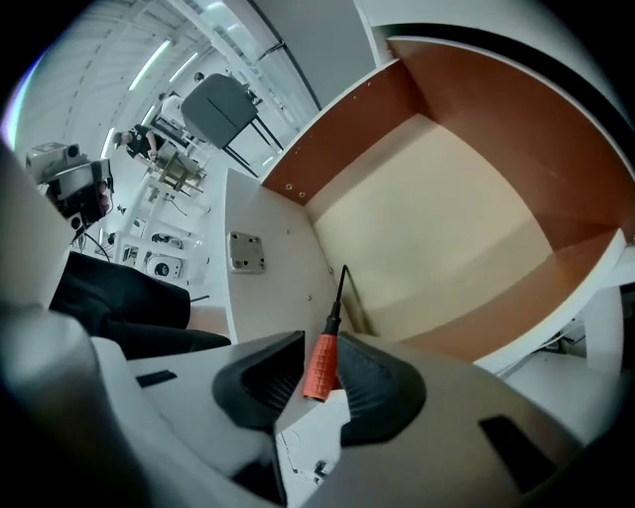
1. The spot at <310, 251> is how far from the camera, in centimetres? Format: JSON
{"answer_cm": 21.8}
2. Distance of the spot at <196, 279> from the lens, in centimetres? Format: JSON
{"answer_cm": 125.8}
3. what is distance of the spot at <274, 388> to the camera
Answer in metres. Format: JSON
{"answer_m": 0.068}
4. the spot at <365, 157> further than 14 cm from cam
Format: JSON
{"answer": true}
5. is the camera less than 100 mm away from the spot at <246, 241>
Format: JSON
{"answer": false}
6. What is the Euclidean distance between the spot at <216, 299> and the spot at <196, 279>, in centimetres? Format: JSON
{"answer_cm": 48.4}
